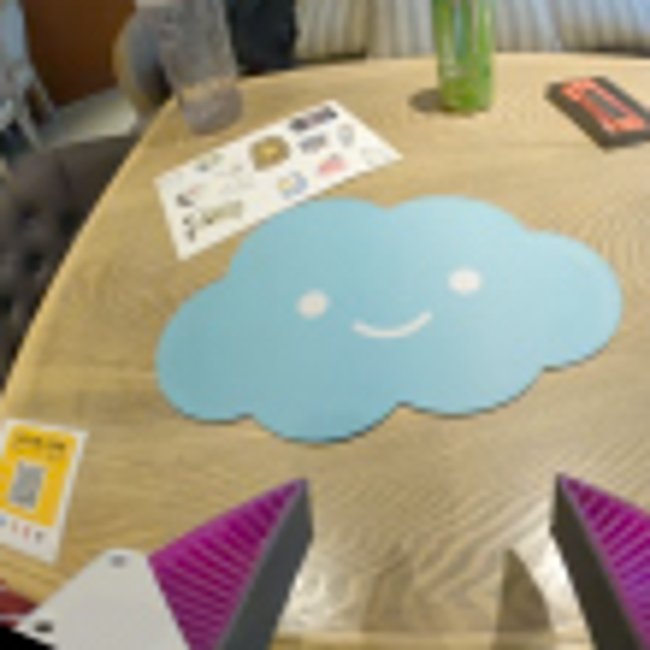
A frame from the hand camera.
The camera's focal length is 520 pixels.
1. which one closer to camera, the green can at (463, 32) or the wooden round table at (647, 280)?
I'd say the wooden round table.
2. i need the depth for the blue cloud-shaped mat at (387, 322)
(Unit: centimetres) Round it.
The blue cloud-shaped mat at (387, 322) sits about 34 cm away.
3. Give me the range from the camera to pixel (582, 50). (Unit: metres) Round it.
Roughly 0.96 m.
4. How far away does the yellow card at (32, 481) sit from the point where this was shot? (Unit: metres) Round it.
Estimated at 0.32 m.
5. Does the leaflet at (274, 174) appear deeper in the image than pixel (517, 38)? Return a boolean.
False
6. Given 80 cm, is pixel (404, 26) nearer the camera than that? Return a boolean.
False
